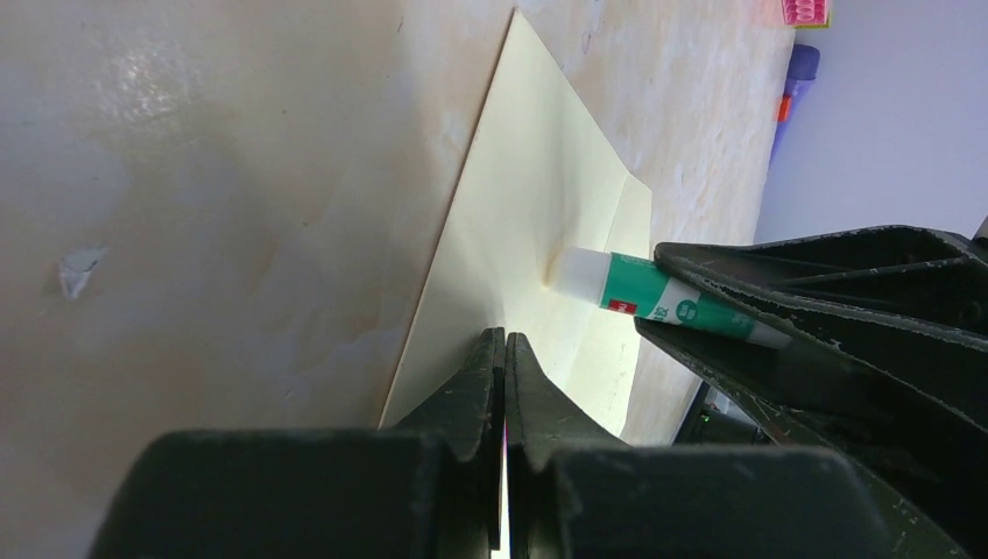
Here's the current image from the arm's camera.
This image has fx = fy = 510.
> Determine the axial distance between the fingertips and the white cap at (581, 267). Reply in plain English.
The fingertips would draw level with the white cap at (581, 267) after a forward move of 3 cm.
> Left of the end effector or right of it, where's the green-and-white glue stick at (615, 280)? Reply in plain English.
With the gripper as reference, the green-and-white glue stick at (615, 280) sits to the right.
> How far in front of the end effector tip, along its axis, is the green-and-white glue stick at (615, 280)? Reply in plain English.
To be level with the green-and-white glue stick at (615, 280), the gripper must still advance 2 cm.
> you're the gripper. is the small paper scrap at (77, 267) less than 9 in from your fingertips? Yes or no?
yes
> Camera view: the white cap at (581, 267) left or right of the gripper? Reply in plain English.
Aligning the TCP with the white cap at (581, 267) requires a shift to the right.
